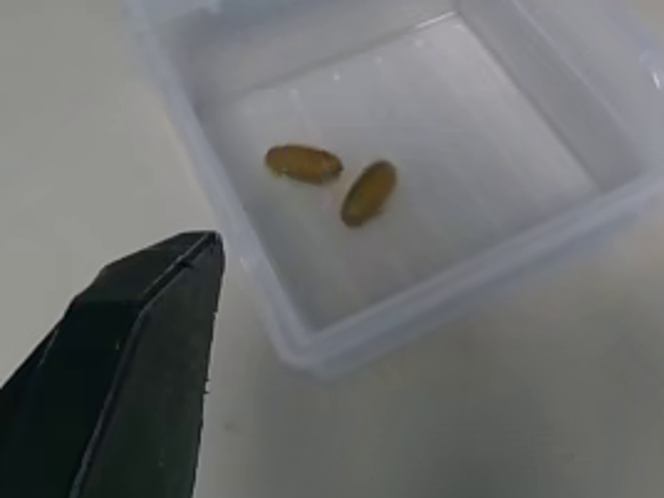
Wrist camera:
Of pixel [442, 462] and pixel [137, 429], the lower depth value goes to pixel [137, 429].
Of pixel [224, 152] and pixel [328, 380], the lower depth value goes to pixel [328, 380].
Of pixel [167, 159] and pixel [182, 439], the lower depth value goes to pixel [182, 439].
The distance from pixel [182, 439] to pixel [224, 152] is 0.156 m.
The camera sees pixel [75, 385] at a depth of 0.088 m.
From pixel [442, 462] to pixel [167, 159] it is 0.102 m.
